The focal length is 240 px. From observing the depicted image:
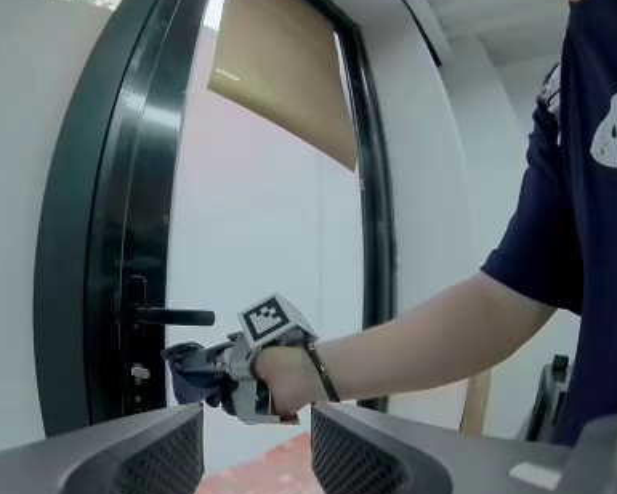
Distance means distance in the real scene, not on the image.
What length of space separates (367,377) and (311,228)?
0.468m

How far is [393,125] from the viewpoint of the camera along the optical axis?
3.424 ft

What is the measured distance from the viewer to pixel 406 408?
82.4cm

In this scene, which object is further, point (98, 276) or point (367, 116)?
point (367, 116)

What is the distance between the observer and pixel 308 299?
2.031ft

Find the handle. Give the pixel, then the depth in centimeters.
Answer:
(173,316), 29.7 centimeters

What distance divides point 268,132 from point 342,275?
1.488ft

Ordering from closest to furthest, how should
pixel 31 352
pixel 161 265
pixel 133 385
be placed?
pixel 31 352 → pixel 133 385 → pixel 161 265

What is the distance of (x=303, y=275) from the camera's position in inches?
24.23

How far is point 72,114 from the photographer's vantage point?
0.219 metres

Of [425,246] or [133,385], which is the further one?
[425,246]

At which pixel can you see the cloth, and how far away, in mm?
[194, 371], 281 mm

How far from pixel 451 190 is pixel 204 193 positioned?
0.865 metres

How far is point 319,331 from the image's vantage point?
640 millimetres

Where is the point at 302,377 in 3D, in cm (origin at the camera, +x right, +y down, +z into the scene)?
(-0.3, 14.7, 25.0)

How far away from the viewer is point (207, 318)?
33.0 cm

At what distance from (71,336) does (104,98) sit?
13.18 inches

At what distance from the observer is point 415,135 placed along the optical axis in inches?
38.84

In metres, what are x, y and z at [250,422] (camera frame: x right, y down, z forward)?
(-0.059, 0.202, 0.227)
